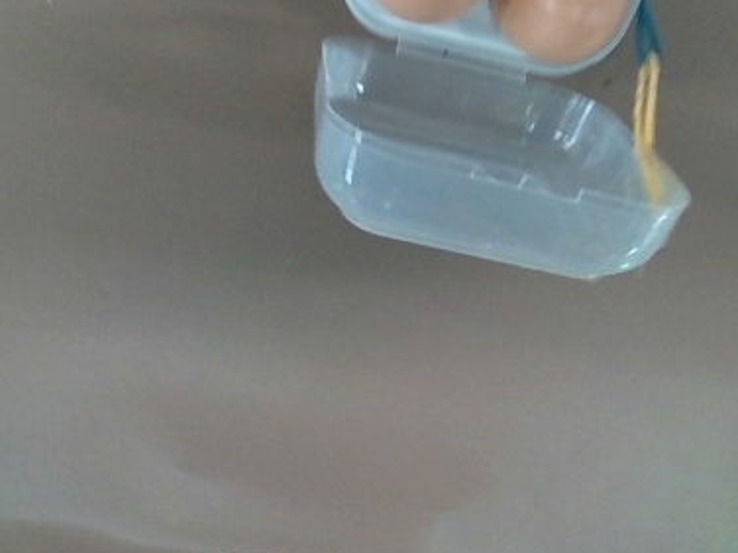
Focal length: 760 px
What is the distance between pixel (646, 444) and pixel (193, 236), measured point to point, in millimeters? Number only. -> 279
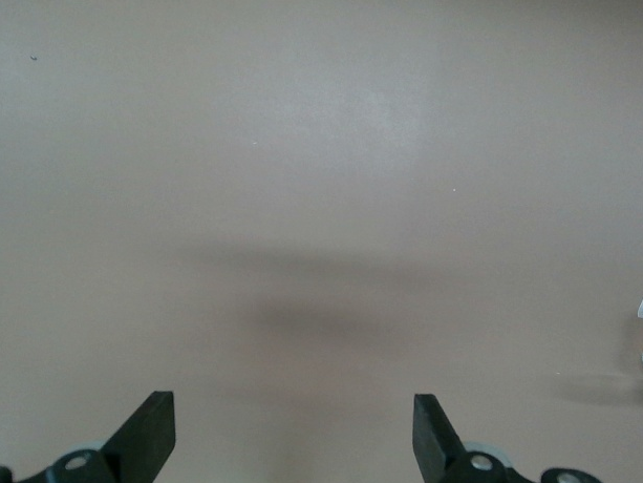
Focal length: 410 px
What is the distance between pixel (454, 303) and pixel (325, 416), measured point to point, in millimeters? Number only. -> 254
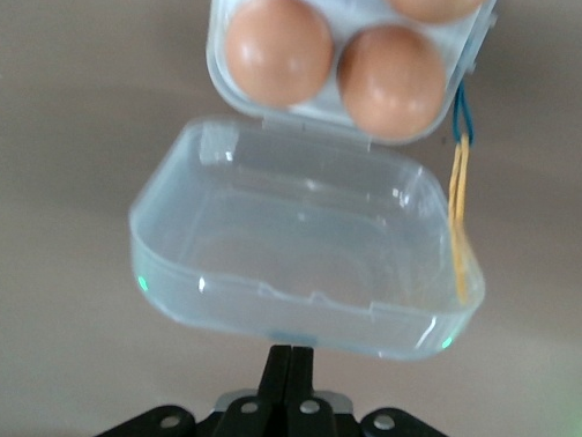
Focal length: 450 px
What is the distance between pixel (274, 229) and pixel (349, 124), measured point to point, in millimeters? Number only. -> 59
